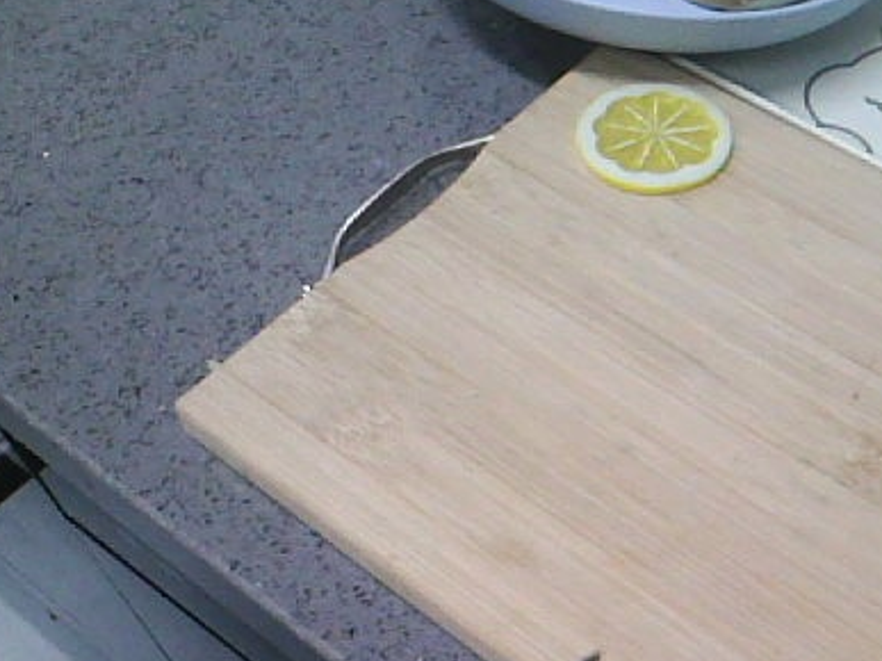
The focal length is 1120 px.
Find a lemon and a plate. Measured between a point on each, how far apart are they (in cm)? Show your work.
Lemon: at (650, 137), depth ≈ 42.4 cm
Plate: at (584, 12), depth ≈ 42.3 cm
Gap across the image ≈ 5.3 cm
Depth gap = 42.4 - 42.3 = 0.1 cm
Straight-line distance = sqrt(gap across the image^2 + depth gap^2) = sqrt(5.3^2 + 0.1^2) = 5.3 cm
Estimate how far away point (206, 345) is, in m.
0.393
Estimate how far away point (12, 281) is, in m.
0.408
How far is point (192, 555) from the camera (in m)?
0.354
